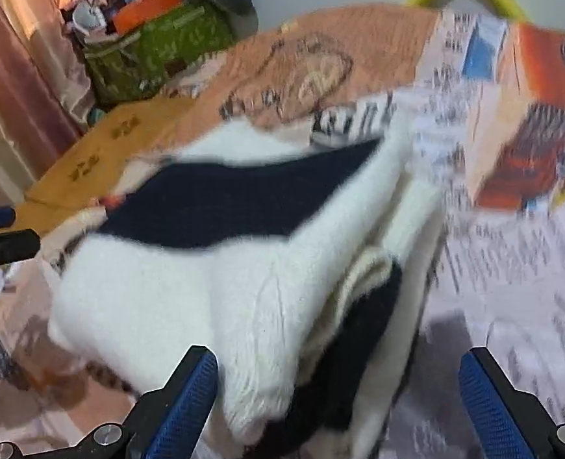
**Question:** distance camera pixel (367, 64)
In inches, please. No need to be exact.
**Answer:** 21 in.

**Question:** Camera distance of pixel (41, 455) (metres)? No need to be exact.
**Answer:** 0.07 m.

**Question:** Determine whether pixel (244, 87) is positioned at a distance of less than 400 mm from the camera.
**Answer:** No.

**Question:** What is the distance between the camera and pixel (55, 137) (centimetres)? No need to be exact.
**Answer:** 154 cm.

